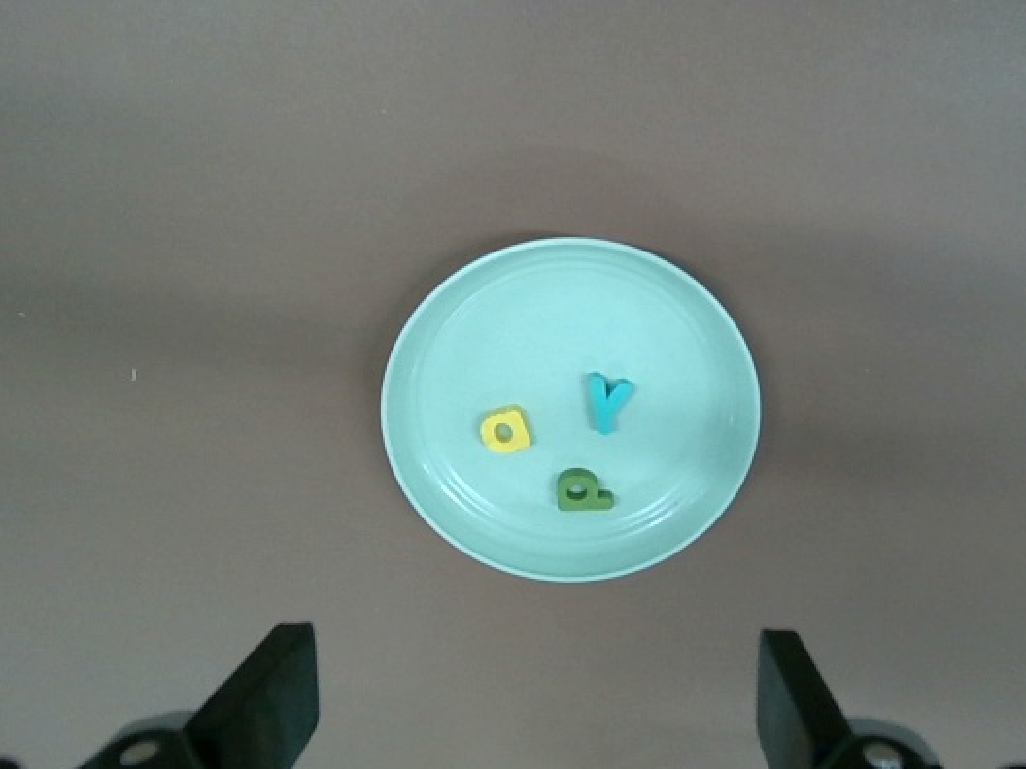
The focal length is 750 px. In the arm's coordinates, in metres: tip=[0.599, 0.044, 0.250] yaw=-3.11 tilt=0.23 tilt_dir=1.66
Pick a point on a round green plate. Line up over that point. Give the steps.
Round green plate: pixel (572, 292)
Spot straight below the gripper: (560, 327)
Error right in the image ≈ 0.007 m
Error up in the image ≈ 0.020 m
Image right, in the arm's axes = (cos(yaw), sin(yaw)) = (cos(-3.11), sin(-3.11)) = (-1.000, -0.032)
Image up, in the arm's axes = (-sin(yaw), cos(yaw)) = (0.032, -1.000)
Move = error right * image right + error up * image up = 0.007 * (-1.000, -0.032) + 0.020 * (0.032, -1.000) = (-0.006, -0.020) m
Goal = tip + move = (0.599, 0.044) + (-0.006, -0.020) = (0.593, 0.024) m
Length of the move = sqrt((-0.006)^2 + (-0.020)^2) = 0.021 m
Lined up before moving (within 0.02 m)? 0.021 >= 0.02, so no
